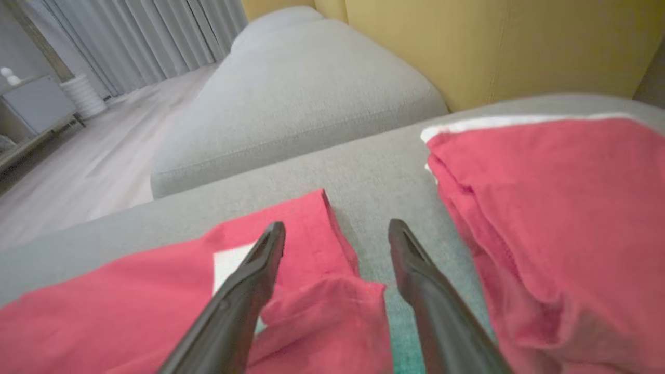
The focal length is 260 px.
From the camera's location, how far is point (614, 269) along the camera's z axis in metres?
0.091

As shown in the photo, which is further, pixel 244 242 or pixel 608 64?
pixel 608 64

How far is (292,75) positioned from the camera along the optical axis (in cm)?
52.6

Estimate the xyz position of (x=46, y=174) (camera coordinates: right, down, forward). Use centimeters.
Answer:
(-185.4, -21.2, 156.4)

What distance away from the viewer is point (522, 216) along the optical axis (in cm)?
10.7

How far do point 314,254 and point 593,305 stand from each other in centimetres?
11.0

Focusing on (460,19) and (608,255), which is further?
(460,19)

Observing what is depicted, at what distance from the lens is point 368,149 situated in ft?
0.876

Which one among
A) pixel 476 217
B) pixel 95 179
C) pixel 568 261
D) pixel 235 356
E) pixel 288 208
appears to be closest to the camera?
pixel 235 356

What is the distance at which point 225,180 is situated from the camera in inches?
11.17

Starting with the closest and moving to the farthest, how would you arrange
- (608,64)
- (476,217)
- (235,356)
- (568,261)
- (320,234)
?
(235,356) → (568,261) → (476,217) → (320,234) → (608,64)

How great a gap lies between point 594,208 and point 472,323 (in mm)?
98

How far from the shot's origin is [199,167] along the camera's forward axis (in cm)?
41.8

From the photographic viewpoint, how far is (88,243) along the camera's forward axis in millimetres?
244

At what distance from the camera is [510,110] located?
0.934 ft

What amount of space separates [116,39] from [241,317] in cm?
396.8

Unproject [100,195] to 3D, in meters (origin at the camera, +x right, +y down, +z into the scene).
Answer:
(-1.087, -0.059, 1.162)

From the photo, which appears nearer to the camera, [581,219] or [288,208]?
[581,219]

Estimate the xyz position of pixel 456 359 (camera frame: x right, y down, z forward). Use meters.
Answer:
(0.028, 0.034, 0.057)

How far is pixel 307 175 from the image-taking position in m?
0.246

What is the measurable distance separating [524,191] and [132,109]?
3024 mm

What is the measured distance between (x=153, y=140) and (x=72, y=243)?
1.574 metres

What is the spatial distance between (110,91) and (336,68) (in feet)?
12.446
